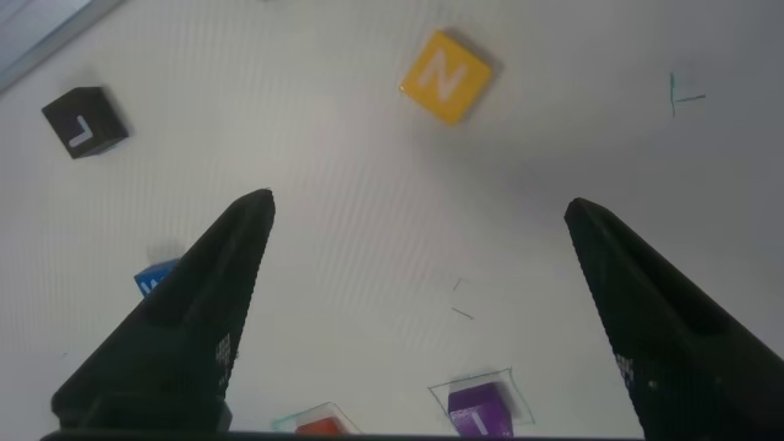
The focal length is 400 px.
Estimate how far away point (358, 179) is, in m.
0.21
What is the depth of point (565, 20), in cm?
16.8
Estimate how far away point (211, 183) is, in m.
0.23
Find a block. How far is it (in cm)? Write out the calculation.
Pixel: (447, 77)
Edge pixels: (417, 58), (475, 100)
Span in pixels = sqrt((475 - 417)**2 + (100 - 58)**2) = 72 px
Real span ~ 3.0 cm
Distance from the camera = focal length * real span / span in pixels = 400 * 3.0 / 72 = 16.7 cm
